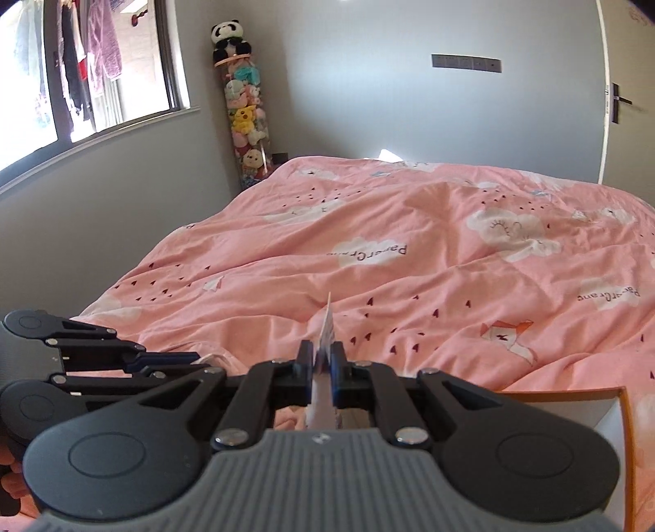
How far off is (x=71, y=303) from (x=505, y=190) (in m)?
1.825

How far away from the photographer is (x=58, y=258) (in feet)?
3.429

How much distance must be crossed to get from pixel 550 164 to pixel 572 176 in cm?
18.4

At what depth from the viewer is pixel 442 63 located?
1457 mm

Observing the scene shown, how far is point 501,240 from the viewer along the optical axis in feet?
1.970

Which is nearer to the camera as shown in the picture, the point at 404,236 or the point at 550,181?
the point at 404,236

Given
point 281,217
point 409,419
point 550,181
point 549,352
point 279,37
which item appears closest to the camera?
point 409,419

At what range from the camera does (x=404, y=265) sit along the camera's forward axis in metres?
0.586

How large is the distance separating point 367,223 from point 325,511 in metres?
0.687

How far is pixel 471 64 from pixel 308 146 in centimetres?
130.1

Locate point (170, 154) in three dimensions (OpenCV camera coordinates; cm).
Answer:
(-92.7, -74.0, 161.0)

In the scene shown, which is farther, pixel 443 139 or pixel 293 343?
pixel 443 139

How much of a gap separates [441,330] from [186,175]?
72.59 inches

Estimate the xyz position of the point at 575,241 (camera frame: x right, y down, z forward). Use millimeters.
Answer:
(643, -87, 580)

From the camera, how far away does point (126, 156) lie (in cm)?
132.0

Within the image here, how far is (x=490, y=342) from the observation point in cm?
37.7

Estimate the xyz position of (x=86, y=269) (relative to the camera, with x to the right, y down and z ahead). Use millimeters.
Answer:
(-1180, -30, 1202)

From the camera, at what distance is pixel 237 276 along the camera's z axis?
0.541 metres

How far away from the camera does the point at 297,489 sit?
1.65 inches

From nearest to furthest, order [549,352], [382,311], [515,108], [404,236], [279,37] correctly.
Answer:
[549,352], [382,311], [404,236], [515,108], [279,37]

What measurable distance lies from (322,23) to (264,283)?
6.522ft

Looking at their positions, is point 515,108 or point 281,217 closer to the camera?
point 281,217

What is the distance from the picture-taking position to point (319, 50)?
5.464ft
